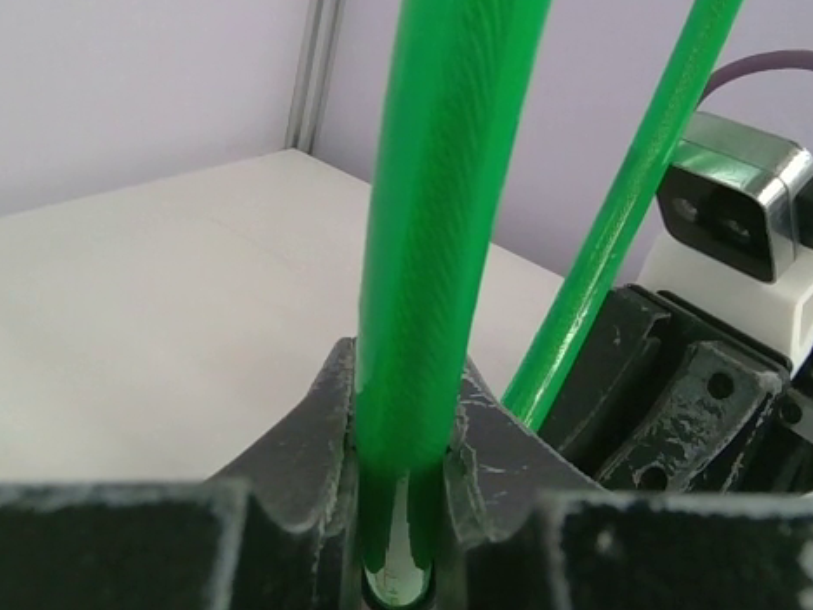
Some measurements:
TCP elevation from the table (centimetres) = 24.4
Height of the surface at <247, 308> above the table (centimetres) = 0.0
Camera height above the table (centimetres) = 32.6
